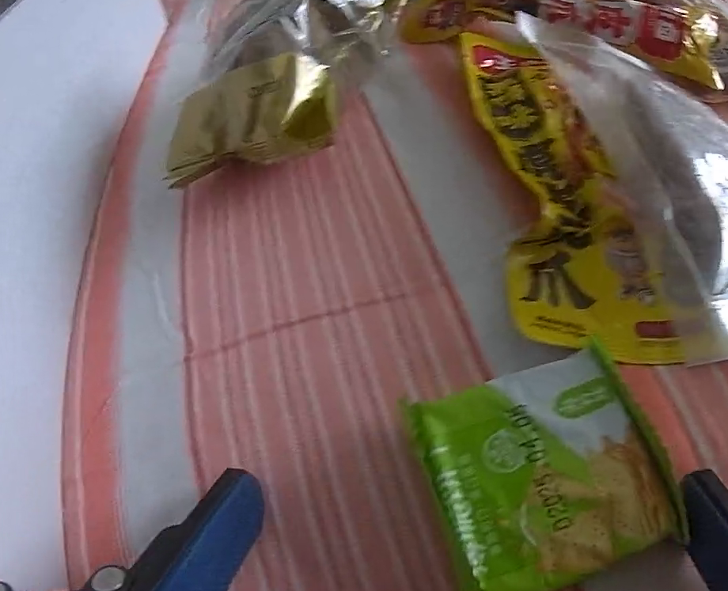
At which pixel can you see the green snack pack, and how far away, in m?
[539, 487], 0.091 m

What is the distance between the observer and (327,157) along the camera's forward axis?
181 mm

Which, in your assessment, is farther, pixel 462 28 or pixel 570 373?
pixel 462 28

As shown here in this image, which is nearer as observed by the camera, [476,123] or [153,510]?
[153,510]

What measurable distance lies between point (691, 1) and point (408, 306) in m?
0.243

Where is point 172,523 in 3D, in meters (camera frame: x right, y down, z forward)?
(-0.054, 0.058, 0.113)

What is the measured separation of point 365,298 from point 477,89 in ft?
0.322

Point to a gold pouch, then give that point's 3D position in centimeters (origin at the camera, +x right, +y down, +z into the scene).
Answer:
(254, 123), at (-3.8, -5.6, 15.1)

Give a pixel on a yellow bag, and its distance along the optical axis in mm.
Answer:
(555,187), 138 mm

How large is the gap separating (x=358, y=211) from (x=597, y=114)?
0.274 ft

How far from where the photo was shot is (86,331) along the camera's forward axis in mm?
156

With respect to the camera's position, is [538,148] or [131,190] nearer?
[538,148]

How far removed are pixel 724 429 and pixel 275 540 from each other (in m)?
0.119

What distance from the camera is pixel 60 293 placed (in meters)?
0.157

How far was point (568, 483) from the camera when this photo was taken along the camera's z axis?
0.295 ft

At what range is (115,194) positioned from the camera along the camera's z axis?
0.653ft

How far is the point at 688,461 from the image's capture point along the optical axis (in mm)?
96

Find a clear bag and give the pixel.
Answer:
[713, 218]

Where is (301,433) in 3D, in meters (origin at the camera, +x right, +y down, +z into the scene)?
(-0.017, 0.035, 0.121)

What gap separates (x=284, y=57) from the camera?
0.470 ft

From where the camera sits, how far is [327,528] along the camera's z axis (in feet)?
0.348
